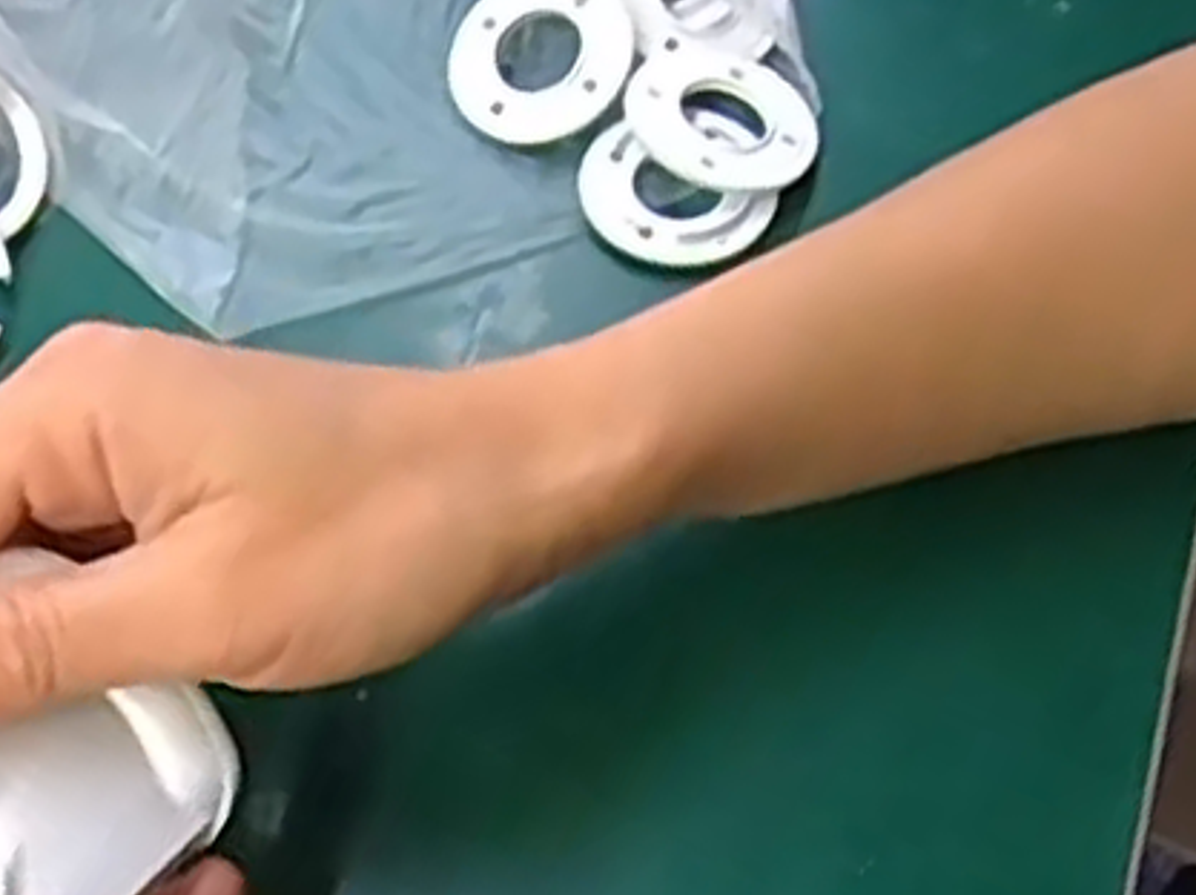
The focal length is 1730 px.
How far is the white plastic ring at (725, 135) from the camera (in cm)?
40.3
